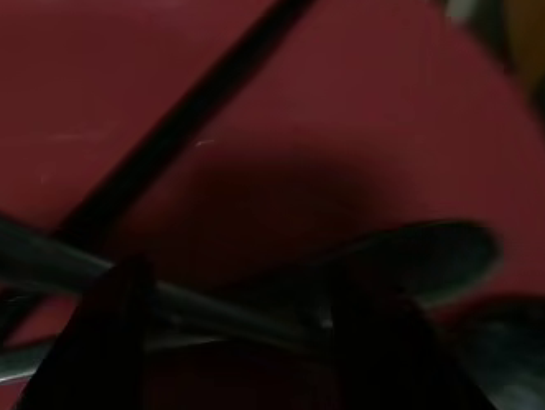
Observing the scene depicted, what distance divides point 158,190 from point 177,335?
4.1 centimetres

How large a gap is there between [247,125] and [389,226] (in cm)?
4.4

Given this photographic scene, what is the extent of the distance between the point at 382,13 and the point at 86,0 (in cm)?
7.8

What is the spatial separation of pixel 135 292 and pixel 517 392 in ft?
0.22

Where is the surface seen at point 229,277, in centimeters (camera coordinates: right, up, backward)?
(-0.9, -1.5, -13.8)

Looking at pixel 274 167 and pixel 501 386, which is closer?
pixel 501 386

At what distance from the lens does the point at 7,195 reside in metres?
0.15

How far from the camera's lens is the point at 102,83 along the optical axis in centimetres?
16.7

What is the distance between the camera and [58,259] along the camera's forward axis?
0.12 m

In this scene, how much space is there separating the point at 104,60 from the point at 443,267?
0.326ft

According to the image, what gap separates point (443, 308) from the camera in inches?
5.08

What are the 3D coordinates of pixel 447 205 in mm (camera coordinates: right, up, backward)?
(36, 0, -141)

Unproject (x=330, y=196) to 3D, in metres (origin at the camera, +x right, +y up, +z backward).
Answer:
(0.012, 0.002, -0.148)

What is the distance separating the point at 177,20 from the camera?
170 millimetres

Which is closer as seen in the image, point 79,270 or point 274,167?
point 79,270

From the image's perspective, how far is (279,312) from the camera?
0.395 feet

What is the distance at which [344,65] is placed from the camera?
0.17m

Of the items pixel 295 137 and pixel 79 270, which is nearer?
pixel 79 270

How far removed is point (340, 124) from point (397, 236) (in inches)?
1.42

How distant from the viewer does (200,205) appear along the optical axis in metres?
0.15

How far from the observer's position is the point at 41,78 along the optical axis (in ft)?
0.54
